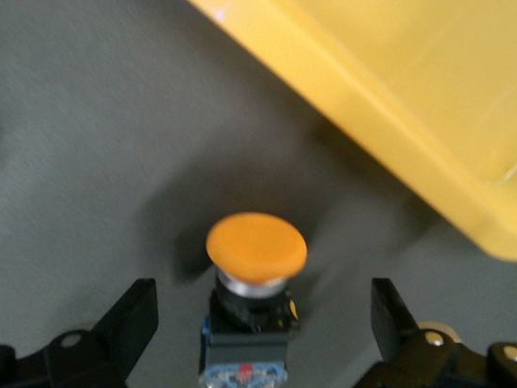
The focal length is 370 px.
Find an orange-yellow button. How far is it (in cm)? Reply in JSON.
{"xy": [258, 248], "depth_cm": 13.4}
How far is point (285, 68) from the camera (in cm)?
11.8
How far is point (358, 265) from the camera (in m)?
0.177
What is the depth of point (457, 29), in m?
0.149
